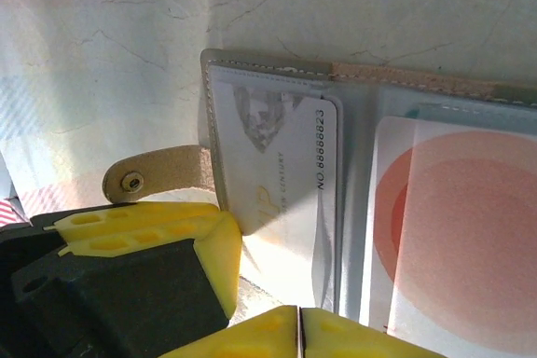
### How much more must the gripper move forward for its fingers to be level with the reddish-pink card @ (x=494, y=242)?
Looks like 0.4 inches.

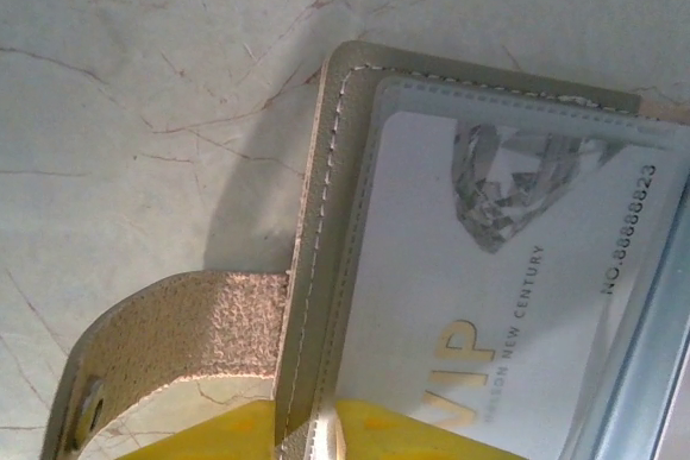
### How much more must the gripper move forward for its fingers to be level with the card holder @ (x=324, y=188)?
Looks like 0.4 inches.

